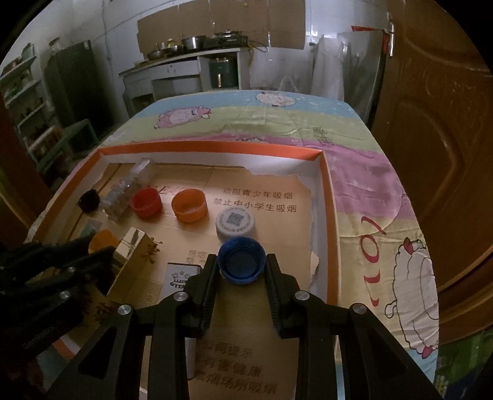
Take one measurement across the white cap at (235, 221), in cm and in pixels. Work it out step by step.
Physical size ≈ 2.8 cm
Edges: (215, 225), (254, 219)
Apparent size = √((254 - 215)² + (225 - 219)²) = 39 px
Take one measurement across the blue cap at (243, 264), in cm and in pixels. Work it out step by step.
Physical size ≈ 3.1 cm
Edges: (233, 237), (251, 283)
Apparent size = √((251 - 233)² + (283 - 237)²) = 49 px
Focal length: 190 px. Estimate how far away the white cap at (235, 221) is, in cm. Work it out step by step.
Distance = focal length · physical size / apparent size = 190 · 2.8 / 39 = 13.6 cm
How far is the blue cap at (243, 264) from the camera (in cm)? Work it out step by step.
Distance = focal length · physical size / apparent size = 190 · 3.1 / 49 = 12.0 cm
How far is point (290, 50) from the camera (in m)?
1.255
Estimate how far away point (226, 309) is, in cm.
11.0
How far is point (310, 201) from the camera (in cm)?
15.8
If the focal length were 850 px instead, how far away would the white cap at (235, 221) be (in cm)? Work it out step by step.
Distance = focal length · physical size / apparent size = 850 · 2.8 / 39 = 61.0 cm
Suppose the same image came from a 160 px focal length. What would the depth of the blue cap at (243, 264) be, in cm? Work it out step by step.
Distance = focal length · physical size / apparent size = 160 · 3.1 / 49 = 10.1 cm
